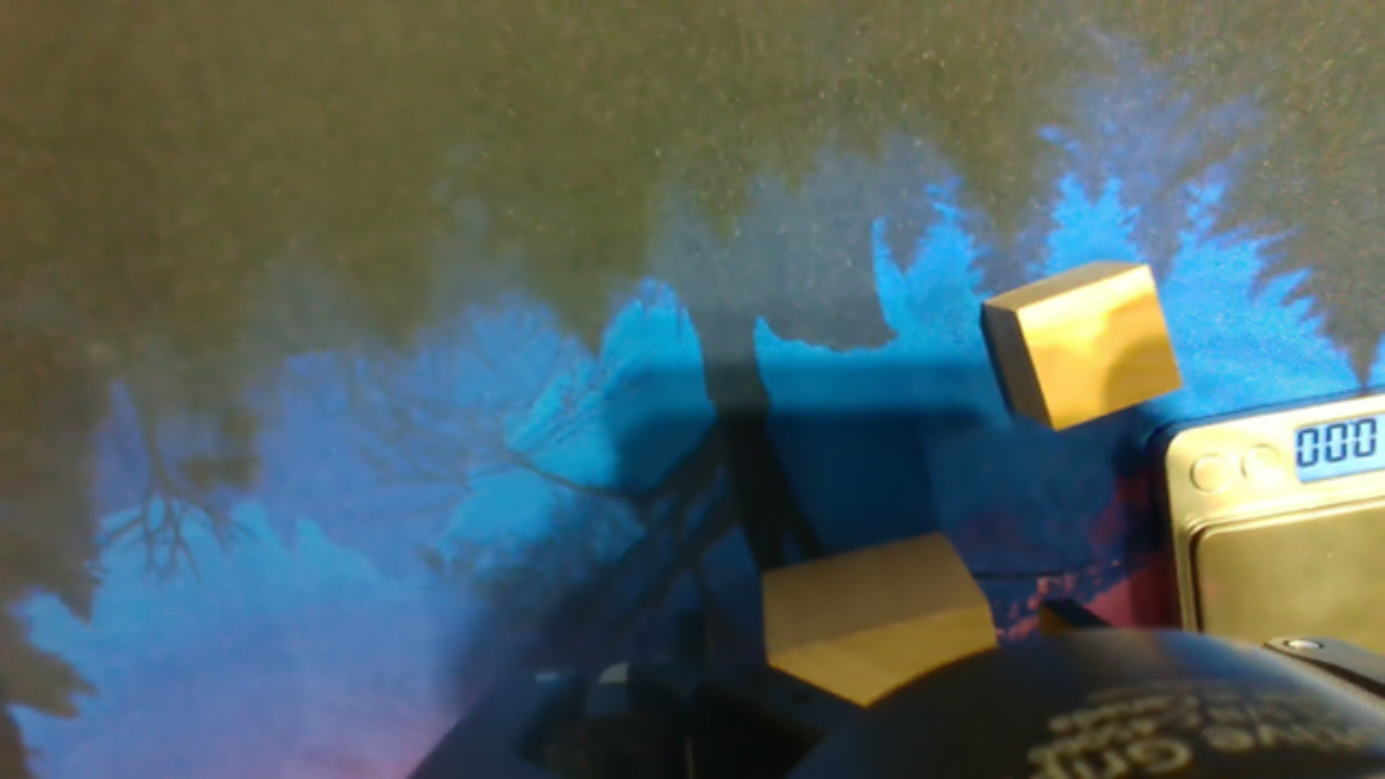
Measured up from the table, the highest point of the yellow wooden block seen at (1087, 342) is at 3 centimeters.
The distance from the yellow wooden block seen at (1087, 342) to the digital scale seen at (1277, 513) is 7 centimeters.
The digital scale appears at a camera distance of 24 centimeters.
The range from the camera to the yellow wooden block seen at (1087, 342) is 22 centimeters.
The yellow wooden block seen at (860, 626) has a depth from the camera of 21 centimeters.
